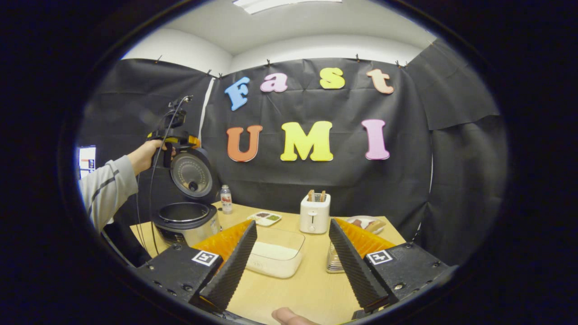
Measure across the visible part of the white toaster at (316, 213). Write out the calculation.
Physical span ≈ 12.8 cm
Edges: (300, 212), (329, 214)
Span in pixels = √((329 − 300)² + (214 − 212)²) = 29 px
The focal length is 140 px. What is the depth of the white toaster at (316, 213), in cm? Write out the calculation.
Depth = focal length × physical span / span in pixels = 140 × 12.8 / 29 = 61.8 cm
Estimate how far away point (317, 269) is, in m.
0.337
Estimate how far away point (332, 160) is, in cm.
91.7
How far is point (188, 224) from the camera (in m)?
0.332
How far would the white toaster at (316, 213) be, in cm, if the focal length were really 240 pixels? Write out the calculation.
Depth = focal length × physical span / span in pixels = 240 × 12.8 / 29 = 105.9 cm
